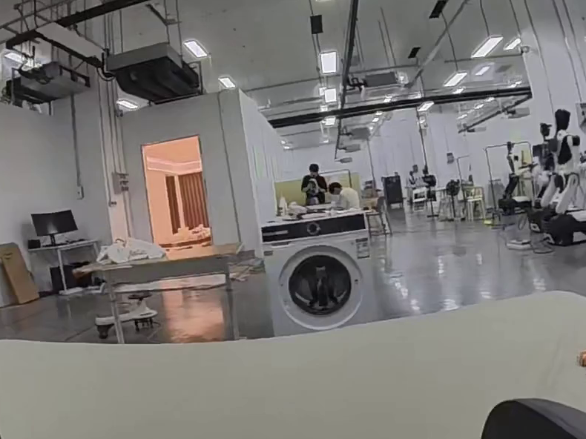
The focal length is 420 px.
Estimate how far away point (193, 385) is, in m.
0.909
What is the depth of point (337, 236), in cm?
226.8
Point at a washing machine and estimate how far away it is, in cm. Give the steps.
Pixel: (319, 257)
Endpoints: (268, 279), (371, 263)
Span in pixels = sqrt((371 - 268)**2 + (279 - 263)**2) = 104 px
Real span ~ 58.0 cm
Depth = focal length * real span / span in pixels = 420 * 58.0 / 104 = 234.2 cm
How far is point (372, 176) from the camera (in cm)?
862.2
